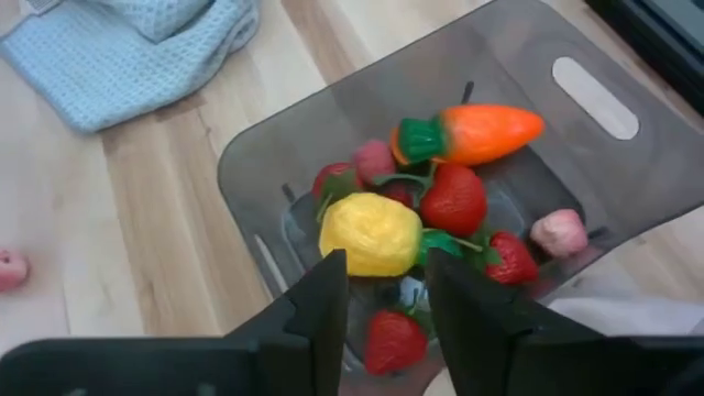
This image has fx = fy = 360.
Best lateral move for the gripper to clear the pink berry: left.
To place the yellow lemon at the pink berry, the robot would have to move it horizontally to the right in the image.
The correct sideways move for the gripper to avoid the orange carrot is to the left.
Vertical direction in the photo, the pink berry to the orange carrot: up.
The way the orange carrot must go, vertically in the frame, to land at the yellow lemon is down.
